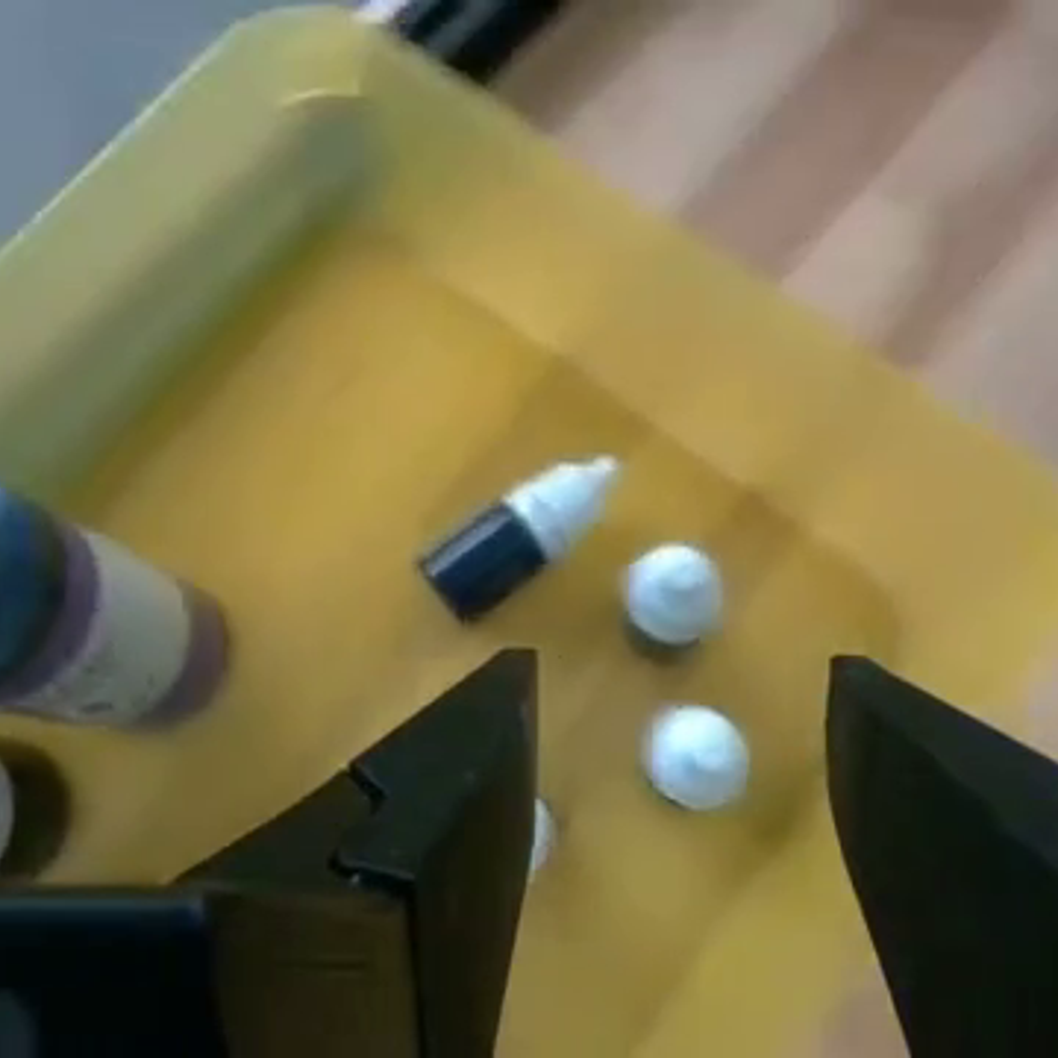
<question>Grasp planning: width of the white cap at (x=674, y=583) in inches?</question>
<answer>Approximately 0.7 inches</answer>
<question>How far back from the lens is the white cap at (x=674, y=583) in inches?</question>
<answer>Approximately 6.7 inches</answer>
